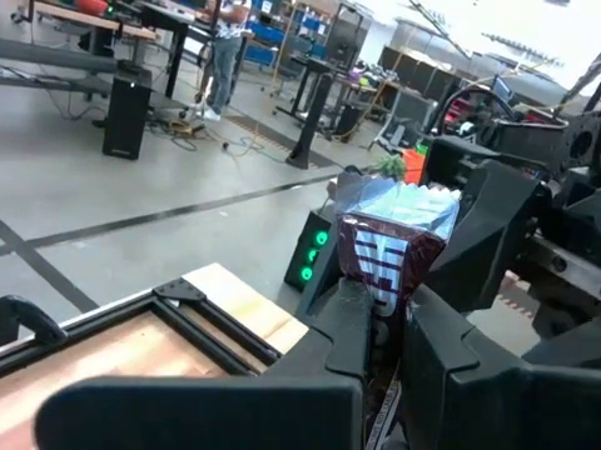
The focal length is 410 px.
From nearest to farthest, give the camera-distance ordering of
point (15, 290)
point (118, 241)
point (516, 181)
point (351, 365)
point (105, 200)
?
point (351, 365) < point (516, 181) < point (15, 290) < point (118, 241) < point (105, 200)

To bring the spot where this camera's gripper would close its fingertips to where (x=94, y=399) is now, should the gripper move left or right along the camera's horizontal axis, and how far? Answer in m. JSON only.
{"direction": "left", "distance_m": 0.039}

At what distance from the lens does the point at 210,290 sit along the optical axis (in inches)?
29.00

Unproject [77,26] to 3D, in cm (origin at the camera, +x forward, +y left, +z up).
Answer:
(371.0, 191.8, 171.7)

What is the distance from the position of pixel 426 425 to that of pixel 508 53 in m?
5.966

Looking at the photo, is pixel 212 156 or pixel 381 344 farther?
pixel 212 156

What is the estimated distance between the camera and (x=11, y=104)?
11.400 ft

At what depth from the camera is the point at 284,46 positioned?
18.445 feet

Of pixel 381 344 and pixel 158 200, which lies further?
pixel 158 200

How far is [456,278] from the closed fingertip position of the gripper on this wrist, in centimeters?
4.0

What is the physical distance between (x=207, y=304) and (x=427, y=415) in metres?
0.644

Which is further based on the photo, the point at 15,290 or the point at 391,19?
the point at 391,19

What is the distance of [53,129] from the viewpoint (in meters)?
3.332

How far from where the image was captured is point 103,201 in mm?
2663

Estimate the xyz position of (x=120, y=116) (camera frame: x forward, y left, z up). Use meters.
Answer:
(3.185, 1.334, 0.811)

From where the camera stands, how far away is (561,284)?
6.07 inches

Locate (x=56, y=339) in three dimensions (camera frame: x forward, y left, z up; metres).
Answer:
(0.529, 0.298, -0.142)

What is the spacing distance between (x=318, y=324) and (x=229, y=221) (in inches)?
116.70

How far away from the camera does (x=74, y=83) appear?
3.629 meters

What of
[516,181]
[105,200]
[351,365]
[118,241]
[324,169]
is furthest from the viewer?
[324,169]

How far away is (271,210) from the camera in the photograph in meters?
3.405

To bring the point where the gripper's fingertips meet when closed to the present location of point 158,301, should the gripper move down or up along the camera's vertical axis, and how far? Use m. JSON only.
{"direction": "down", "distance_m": 0.100}

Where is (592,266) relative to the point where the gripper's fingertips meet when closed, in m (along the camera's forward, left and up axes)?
(0.035, -0.089, 0.004)

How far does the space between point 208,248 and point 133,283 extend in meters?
0.591

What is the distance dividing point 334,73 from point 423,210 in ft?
16.305

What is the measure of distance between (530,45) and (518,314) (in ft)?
11.802

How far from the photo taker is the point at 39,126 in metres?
3.291
